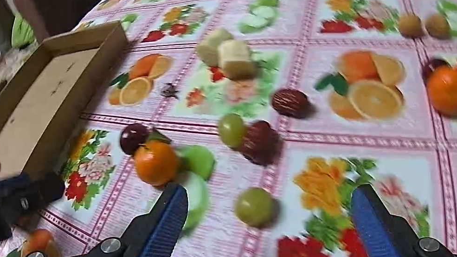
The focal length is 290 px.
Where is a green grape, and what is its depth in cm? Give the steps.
Pixel: (254, 207)
Edge pixels: (246, 225), (267, 191)
Apparent span = sqrt((267 - 246)^2 + (225 - 191)^2) = 40 px
Physical span ≈ 2.4 cm
Depth = focal length * physical span / apparent span = 290 * 2.4 / 40 = 17.4 cm
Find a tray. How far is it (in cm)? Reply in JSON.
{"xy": [42, 95], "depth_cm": 32.6}
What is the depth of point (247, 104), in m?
0.247
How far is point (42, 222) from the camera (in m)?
0.192
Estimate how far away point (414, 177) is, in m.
0.170
